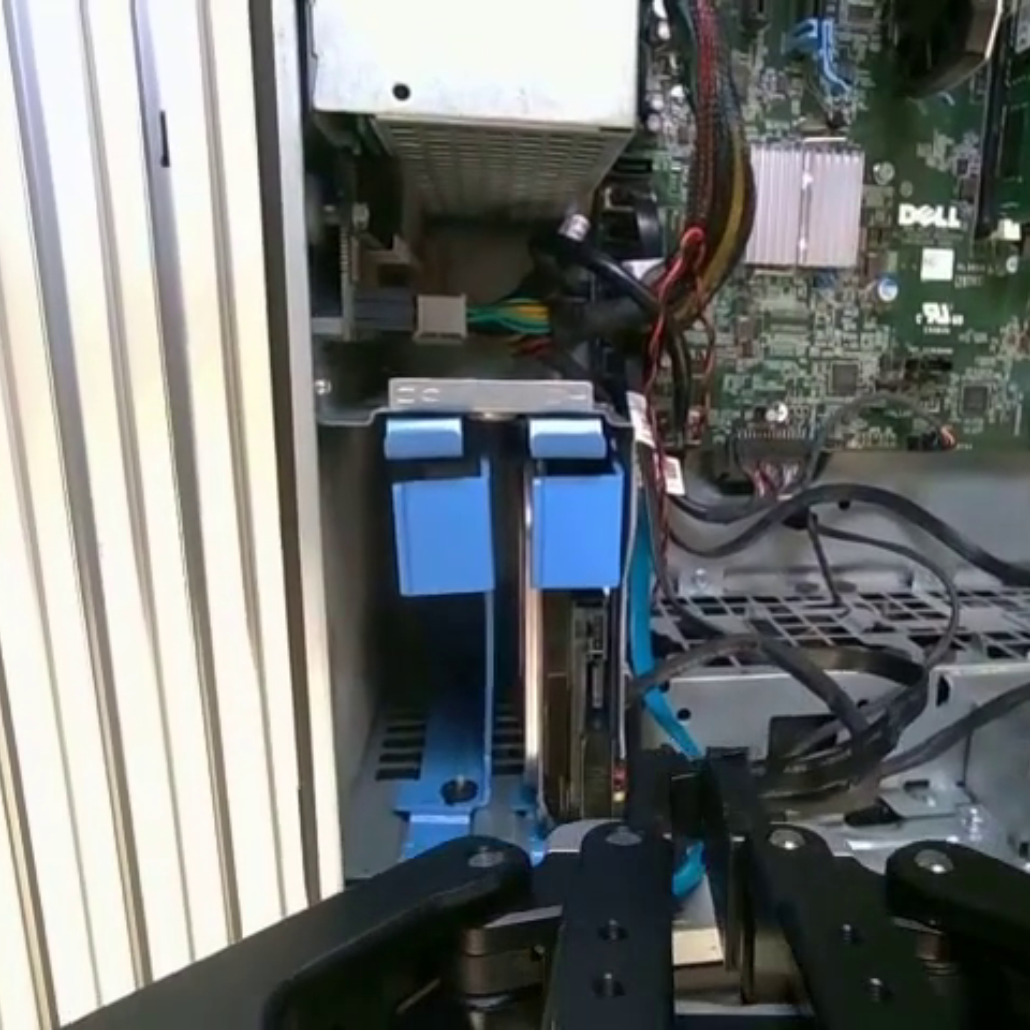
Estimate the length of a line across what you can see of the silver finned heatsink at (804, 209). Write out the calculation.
Physical span ≈ 4.3 cm
Opposite edges: (801, 266), (808, 144)
Span in pixels = √((808 - 801)² + (266 - 144)²) = 122 px
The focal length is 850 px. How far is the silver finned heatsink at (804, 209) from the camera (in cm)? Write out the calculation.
Distance from the camera = focal length × physical span / span in pixels = 850 × 4.3 / 122 = 30.0 cm
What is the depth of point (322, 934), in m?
0.08
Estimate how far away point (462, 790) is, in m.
0.24
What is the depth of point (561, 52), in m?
0.16
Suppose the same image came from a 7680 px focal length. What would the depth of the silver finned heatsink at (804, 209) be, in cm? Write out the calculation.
Distance from the camera = focal length × physical span / span in pixels = 7680 × 4.3 / 122 = 270.7 cm
